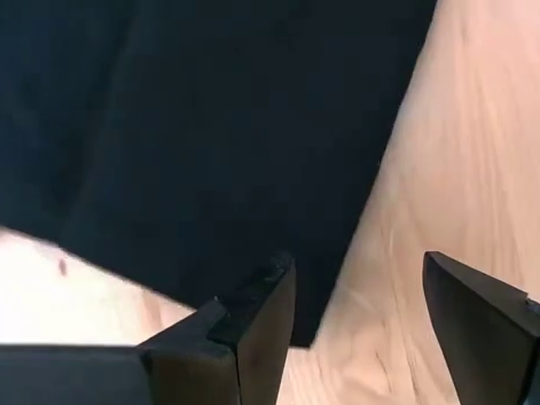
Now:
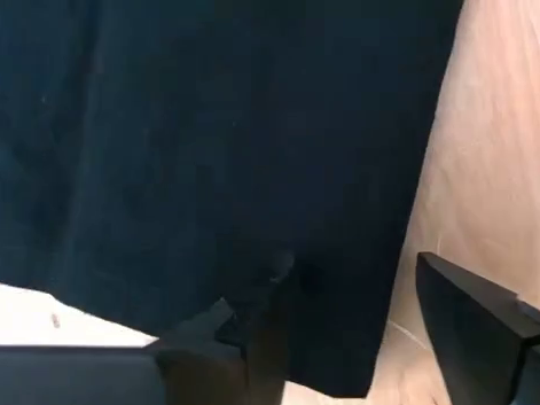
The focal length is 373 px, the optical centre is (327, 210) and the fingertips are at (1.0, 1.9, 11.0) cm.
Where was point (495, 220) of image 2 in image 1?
[437, 215]
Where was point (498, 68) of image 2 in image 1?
[447, 98]
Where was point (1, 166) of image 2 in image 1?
[33, 133]
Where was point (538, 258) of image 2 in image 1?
[466, 247]
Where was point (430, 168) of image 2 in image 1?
[391, 170]
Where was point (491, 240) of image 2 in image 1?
[433, 229]
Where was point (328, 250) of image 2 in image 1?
[303, 226]
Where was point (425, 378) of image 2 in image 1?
[372, 336]
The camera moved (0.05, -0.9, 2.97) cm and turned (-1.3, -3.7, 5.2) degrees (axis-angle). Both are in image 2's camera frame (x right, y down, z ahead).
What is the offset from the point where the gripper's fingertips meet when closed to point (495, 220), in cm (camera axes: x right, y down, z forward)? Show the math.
In image 1: (437, 215)
Lens distortion: small
Without the rotation = (437, 215) rotated by (1.3, 3.7, -5.2) degrees = (463, 195)
Shift in x = 463 - 495 = -32 px
Pixels from centre = 463 - 327 = 136 px
Depth = (focal length * move right - pixels from centre * move ahead) / shift = (373 * 0.05 - 136 * 2.97) / (-32) = (18.65 - 403.92) / (-32) = -385.27 / (-32) = 12.0 cm
Right of the camera = (x - centre x) * depth / focal length = (495 - 327) * 12.0 / 373 = 5.4 cm
Down from the camera = (y - centre y) * depth / focal length = (220 - 210) * 12.0 / 373 = 0.3 cm
From the fingertips = (right, down, depth) - fingertips = (5.4, 0.3, 12.0) - (1.0, 1.9, 11.0) = (4.4, -1.6, 1.0) cm
Between the fingers? no
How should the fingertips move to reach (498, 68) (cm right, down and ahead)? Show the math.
In image 1: (447, 98)
Lens distortion: small
Without the rotation = (447, 98) rotated by (1.3, 3.7, -5.2) degrees = (464, 74)
Shift in x = 464 - 498 = -34 px
Pixels from centre = 464 - 327 = 137 px
Depth = (focal length * move right - pixels from centre * move ahead) / shift = (373 * 0.05 - 137 * 2.97) / (-34) = (18.65 - 406.89) / (-34) = -388.24 / (-34) = 11.4 cm
Right of the camera = (x - centre x) * depth / focal length = (498 - 327) * 11.4 / 373 = 5.2 cm
Down from the camera = (y - centre y) * depth / focal length = (68 - 210) * 11.4 / 373 = -4.3 cm
From the fingertips = (right, down, depth) - fingertips = (5.2, -4.3, 11.4) - (1.0, 1.9, 11.0) = (4.2, -6.2, 0.4) cm
Between the fingers? no
